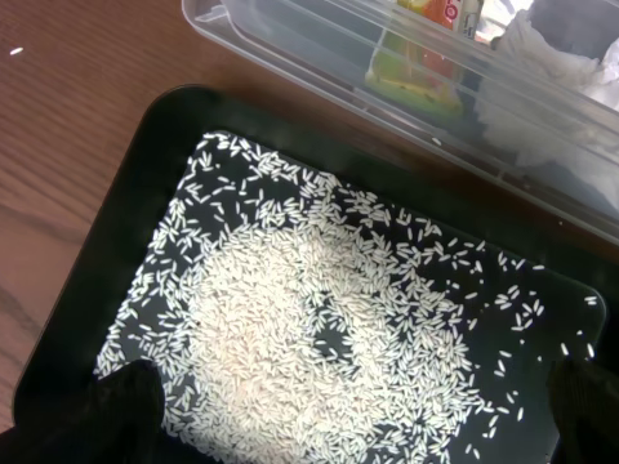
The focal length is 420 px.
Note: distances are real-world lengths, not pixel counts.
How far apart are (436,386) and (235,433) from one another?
0.112 m

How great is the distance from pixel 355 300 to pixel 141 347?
0.121 m

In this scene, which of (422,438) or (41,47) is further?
(41,47)

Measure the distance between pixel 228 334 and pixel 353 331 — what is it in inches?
2.67

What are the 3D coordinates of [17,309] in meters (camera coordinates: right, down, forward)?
(-0.164, 0.044, 0.252)

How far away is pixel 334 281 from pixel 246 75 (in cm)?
12.8

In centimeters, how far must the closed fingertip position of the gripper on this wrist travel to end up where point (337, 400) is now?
14.1

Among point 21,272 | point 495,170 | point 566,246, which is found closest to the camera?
point 566,246

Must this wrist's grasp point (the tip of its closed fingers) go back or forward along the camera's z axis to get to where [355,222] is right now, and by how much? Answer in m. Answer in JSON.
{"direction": "forward", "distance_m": 0.135}

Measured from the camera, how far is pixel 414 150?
230 mm

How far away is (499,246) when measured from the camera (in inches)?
8.63

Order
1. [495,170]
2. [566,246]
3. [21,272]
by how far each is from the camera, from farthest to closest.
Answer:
1. [21,272]
2. [495,170]
3. [566,246]

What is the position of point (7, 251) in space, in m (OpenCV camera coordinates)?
(-0.171, 0.011, 0.255)

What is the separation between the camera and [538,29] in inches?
8.90

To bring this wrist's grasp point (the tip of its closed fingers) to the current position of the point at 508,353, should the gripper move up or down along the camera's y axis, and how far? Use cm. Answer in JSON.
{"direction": "down", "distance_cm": 3.2}

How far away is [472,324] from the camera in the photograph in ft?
0.718

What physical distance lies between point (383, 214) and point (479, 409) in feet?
0.383

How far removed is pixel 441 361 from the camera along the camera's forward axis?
0.219m

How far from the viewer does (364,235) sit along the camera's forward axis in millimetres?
228

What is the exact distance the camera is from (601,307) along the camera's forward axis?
0.694 feet

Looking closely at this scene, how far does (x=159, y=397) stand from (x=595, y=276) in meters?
0.212

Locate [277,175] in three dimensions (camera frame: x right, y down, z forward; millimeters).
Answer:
(-17, -31, 237)

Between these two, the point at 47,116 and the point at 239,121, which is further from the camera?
the point at 47,116

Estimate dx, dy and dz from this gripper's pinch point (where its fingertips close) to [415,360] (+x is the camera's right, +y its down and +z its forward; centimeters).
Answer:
(4.9, 3.5, 12.6)

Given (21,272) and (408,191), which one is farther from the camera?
(21,272)

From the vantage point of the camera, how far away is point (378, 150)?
0.232 metres

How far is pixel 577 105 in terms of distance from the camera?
166 mm
